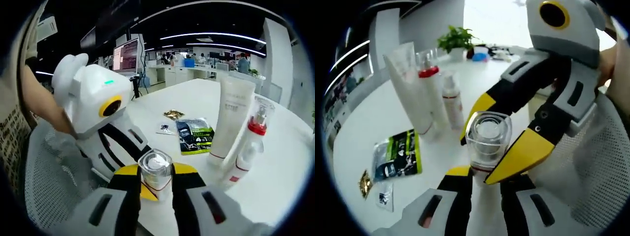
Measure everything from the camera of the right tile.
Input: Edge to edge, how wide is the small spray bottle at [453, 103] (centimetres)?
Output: 3.0 cm.
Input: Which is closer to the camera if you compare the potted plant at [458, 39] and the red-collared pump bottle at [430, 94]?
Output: The red-collared pump bottle.
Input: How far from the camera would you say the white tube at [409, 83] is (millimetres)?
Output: 113 mm.
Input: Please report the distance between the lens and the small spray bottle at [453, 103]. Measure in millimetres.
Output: 172 mm.
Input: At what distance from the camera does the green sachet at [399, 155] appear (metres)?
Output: 0.157 m.
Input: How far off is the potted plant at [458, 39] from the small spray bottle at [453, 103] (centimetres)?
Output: 82.6 cm.
